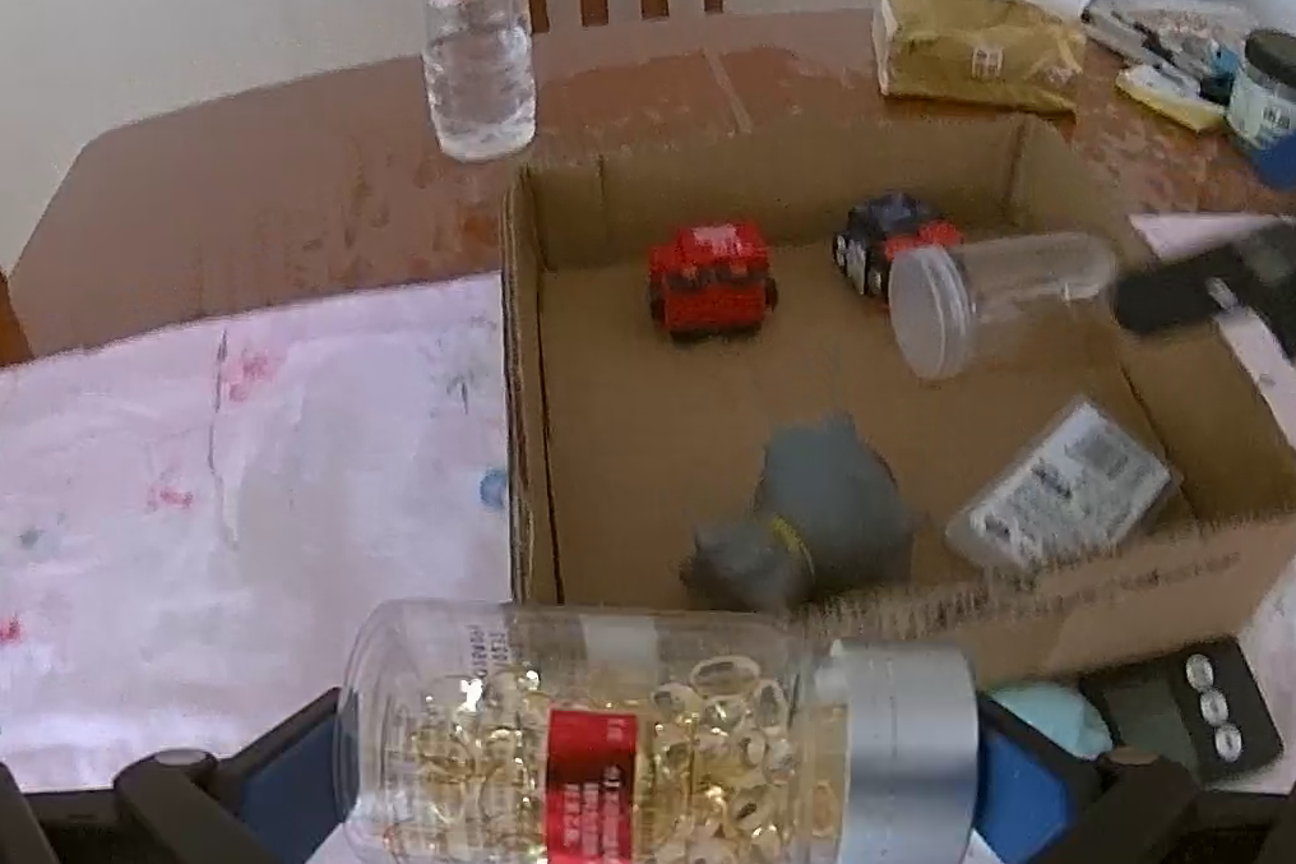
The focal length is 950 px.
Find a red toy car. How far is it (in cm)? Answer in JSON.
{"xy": [708, 283], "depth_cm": 37.8}
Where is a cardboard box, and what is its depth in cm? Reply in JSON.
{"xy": [638, 433], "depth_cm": 36.3}
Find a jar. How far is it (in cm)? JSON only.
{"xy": [588, 749], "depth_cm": 12.1}
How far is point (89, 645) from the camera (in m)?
0.318
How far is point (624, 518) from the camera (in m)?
0.336
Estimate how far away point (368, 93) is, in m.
0.596
